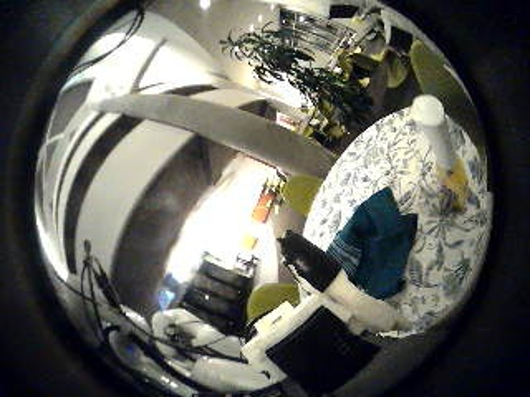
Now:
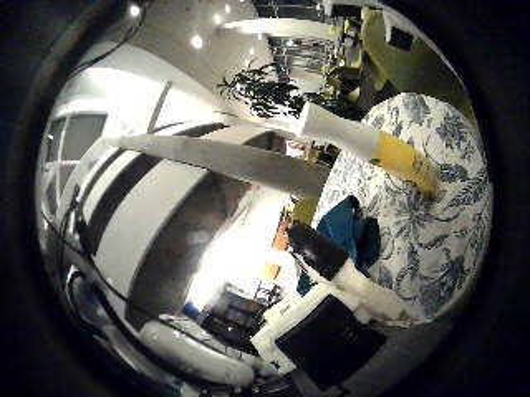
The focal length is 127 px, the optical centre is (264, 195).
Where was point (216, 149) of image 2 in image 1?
[206, 111]
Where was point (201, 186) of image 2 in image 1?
[185, 149]
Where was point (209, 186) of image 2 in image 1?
[194, 149]
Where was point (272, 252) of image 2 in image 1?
[252, 224]
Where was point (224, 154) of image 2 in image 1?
[215, 116]
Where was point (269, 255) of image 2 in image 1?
[248, 227]
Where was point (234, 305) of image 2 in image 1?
[213, 275]
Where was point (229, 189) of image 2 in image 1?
[214, 154]
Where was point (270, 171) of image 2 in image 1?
[265, 140]
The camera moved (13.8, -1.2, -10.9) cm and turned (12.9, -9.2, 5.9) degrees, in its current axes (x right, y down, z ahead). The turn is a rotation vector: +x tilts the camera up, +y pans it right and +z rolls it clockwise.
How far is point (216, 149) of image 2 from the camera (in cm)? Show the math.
In image 1: (206, 111)
Lens distortion: too large to triangulate
Estimated depth ≈ 206.3 cm
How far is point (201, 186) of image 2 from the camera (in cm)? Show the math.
In image 1: (185, 149)
Lens distortion: too large to triangulate
Estimated depth ≈ 204.6 cm
